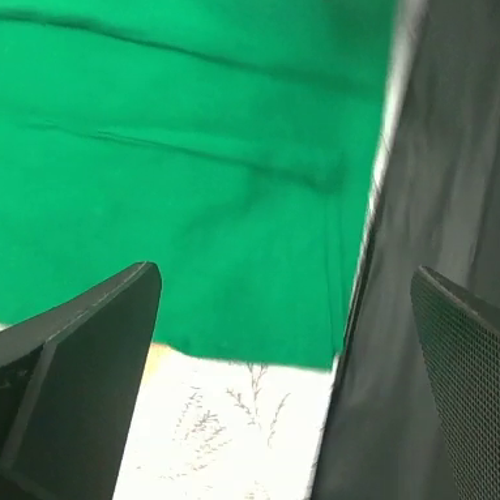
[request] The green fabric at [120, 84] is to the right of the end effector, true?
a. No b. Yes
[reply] a
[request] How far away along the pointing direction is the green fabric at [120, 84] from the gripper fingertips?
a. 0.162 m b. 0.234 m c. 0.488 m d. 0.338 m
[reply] a
